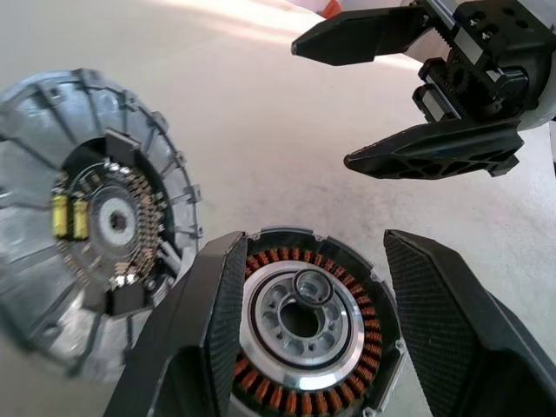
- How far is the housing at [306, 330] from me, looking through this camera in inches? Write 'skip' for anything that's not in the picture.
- 6.1 in
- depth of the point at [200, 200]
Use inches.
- 6.2 in
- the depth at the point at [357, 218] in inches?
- 9.4 in
